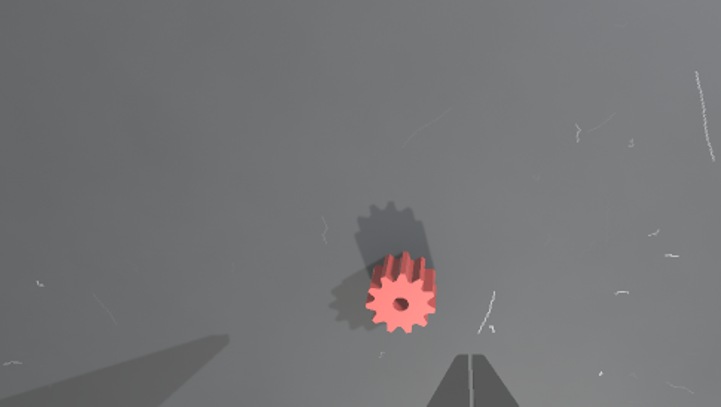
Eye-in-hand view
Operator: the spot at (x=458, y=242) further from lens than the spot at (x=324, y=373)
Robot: nope
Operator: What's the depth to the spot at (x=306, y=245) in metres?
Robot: ~0.254 m
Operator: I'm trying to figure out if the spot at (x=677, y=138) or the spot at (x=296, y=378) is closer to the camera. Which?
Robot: the spot at (x=677, y=138)
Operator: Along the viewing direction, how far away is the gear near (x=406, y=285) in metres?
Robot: ~0.231 m
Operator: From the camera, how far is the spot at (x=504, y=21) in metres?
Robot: ~0.206 m
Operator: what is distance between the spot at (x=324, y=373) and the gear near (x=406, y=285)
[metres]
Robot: ~0.079 m
